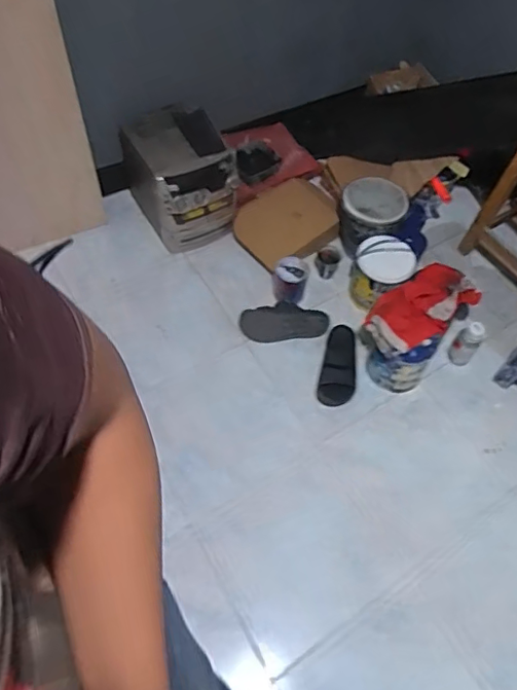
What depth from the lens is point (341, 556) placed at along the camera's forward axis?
1563 millimetres

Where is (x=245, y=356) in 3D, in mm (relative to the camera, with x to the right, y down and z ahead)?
(-41, 30, 1864)

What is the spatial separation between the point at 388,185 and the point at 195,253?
71.3cm

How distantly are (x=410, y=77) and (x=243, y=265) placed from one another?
1.259 metres

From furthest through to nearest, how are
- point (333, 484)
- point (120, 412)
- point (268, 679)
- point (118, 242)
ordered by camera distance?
point (118, 242)
point (333, 484)
point (268, 679)
point (120, 412)

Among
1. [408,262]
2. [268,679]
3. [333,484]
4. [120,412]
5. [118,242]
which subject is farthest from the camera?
[118,242]

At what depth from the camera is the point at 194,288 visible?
1987 mm

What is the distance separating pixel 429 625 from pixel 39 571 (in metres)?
1.323

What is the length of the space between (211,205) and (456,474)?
1156mm

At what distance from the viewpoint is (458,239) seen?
7.050 ft

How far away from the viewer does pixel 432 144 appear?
2.050 meters

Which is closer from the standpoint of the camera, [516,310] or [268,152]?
[516,310]

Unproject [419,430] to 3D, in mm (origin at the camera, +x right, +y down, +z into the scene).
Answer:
(491, 253, 1752)

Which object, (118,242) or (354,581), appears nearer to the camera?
(354,581)

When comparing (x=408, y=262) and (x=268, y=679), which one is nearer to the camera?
(x=268, y=679)

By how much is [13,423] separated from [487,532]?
5.344 ft

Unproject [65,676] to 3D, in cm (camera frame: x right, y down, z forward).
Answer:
(-13.7, 23.5, 45.2)

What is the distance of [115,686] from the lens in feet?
1.405

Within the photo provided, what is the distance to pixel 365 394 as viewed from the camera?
5.825ft

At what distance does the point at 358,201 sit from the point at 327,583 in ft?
3.919

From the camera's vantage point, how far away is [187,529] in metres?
1.576

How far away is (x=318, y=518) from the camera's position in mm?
1606

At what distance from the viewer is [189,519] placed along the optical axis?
1.582 m
